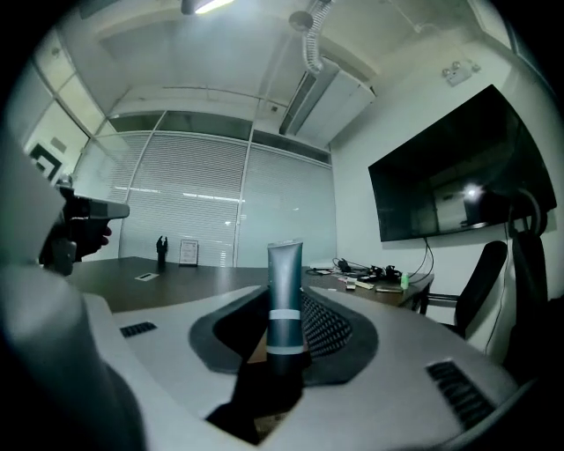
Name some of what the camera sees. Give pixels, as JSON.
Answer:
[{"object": "pale band", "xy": [285, 314]}]

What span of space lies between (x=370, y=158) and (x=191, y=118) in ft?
7.71

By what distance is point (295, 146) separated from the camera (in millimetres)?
1818

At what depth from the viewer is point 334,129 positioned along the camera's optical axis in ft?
5.22

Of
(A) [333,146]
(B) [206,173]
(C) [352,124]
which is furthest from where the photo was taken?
(A) [333,146]

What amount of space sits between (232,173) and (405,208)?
65.91 inches

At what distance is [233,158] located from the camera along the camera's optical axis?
143.8 centimetres

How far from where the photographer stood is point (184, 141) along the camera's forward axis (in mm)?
1242

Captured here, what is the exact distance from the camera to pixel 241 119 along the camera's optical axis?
5.062 feet

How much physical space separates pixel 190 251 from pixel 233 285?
677 millimetres

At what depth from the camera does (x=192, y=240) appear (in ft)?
3.80

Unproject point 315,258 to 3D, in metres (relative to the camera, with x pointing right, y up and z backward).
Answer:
(0.393, -0.469, -1.590)

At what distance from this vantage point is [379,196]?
39.90 inches

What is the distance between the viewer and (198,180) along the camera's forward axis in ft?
4.14

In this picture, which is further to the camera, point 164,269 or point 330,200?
point 330,200

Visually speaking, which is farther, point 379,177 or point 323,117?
point 323,117

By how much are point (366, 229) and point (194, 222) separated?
70.72 inches

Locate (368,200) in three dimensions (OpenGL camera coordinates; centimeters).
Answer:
(94.5, 22.5, -132.0)
